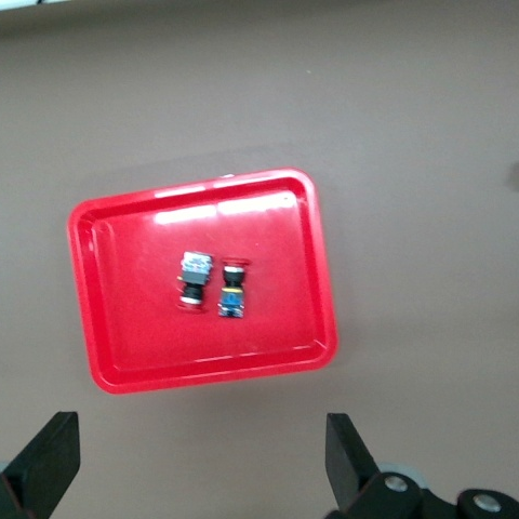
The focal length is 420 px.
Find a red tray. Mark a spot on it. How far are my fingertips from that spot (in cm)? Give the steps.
Where the fingertips would meet: at (204, 422), depth ≈ 16.4 cm
Red tray: at (130, 240), depth ≈ 58.3 cm
Ahead = object depth - fingertip depth = 58.3 - 16.4 = 41.9 cm
Right of the fingertips ≈ -12.9 cm
Down from the fingertips ≈ -9.5 cm
Distance = sqrt(ahead^2 + right^2 + down^2) = sqrt(41.9^2 + (-12.9)^2 + (-9.5)^2) = 44.9 cm
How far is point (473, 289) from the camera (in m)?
0.557
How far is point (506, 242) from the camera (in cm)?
55.2
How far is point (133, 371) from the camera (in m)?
0.588
